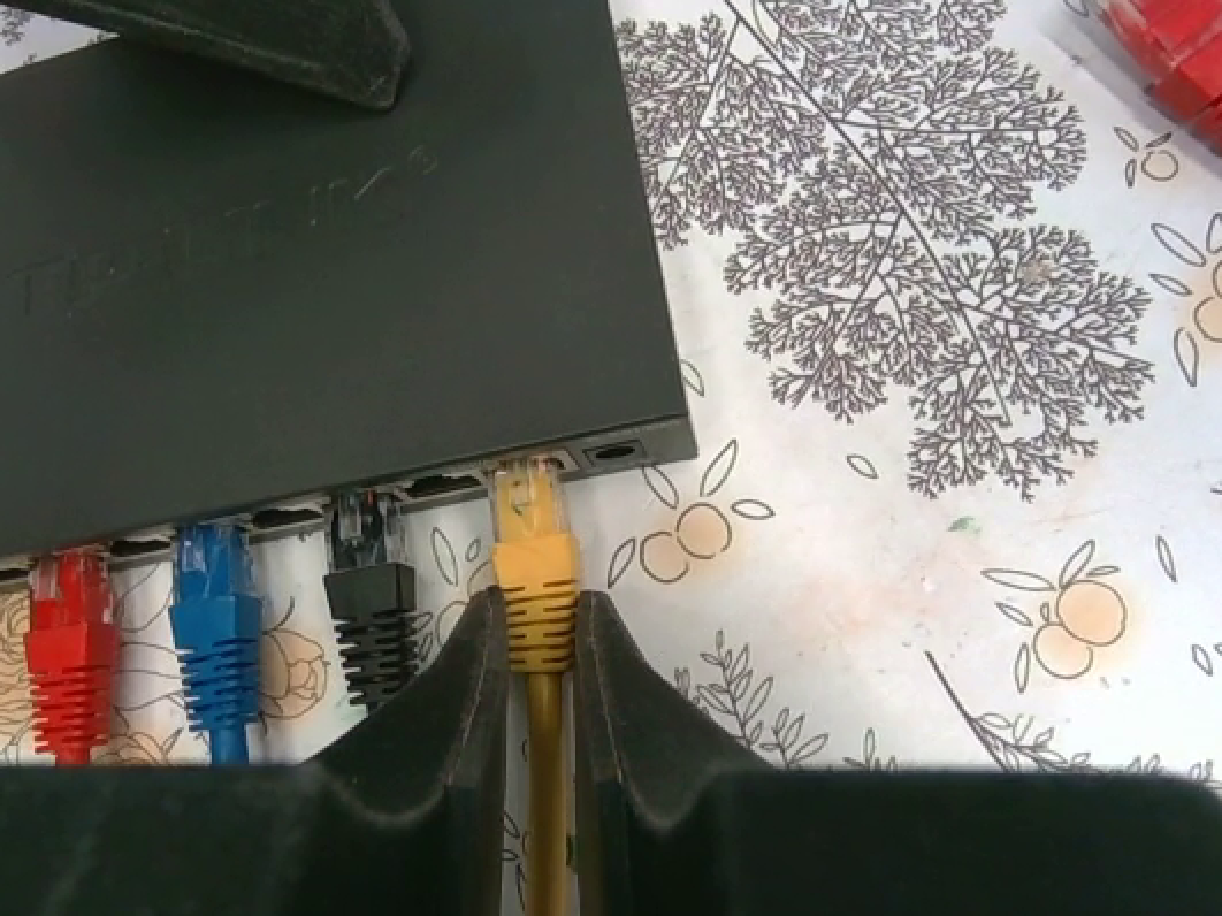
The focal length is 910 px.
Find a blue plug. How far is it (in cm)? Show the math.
Position in the image: (217, 604)
Edge pixels: (176, 644), (258, 644)
Apparent size = 258 − 176 = 82 px
Real size ≈ 1.4 cm
Depth = focal length × real size ÷ apparent size = 910 × 1.4 ÷ 82 = 15.5 cm
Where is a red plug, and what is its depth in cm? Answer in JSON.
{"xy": [74, 636], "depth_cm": 15.8}
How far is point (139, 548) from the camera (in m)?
0.164
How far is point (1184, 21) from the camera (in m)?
0.144
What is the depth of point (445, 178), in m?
0.150
